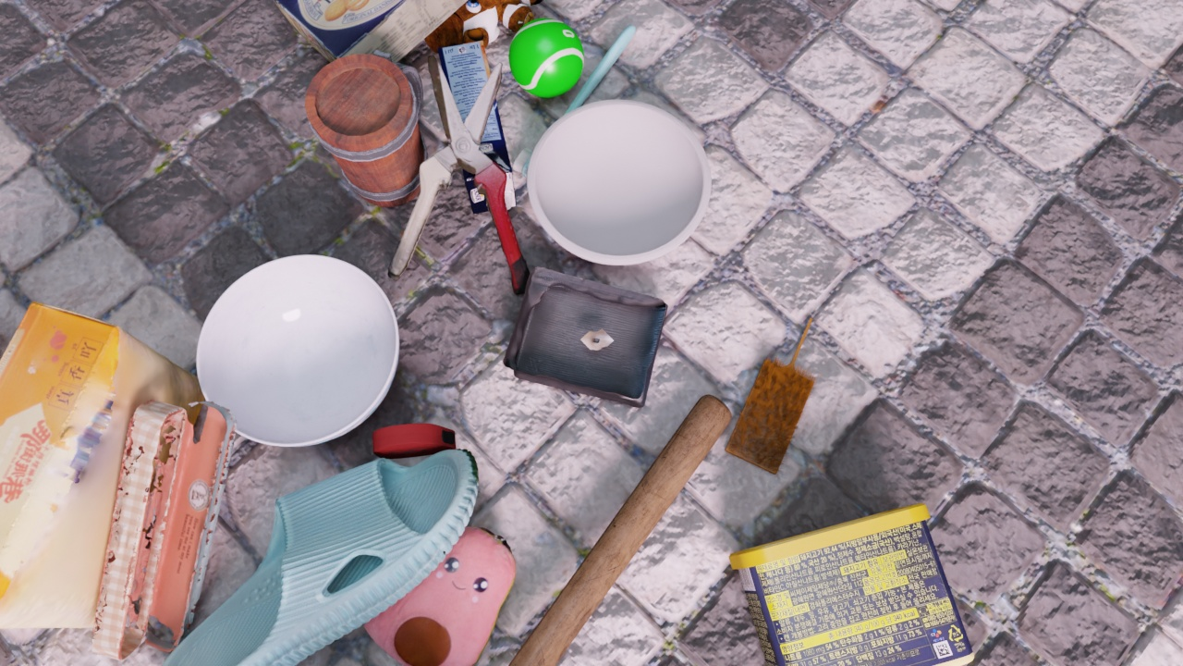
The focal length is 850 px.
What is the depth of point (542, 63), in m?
0.701
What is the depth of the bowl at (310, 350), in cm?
64.1
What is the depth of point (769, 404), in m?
0.657
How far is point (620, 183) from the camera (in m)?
0.683
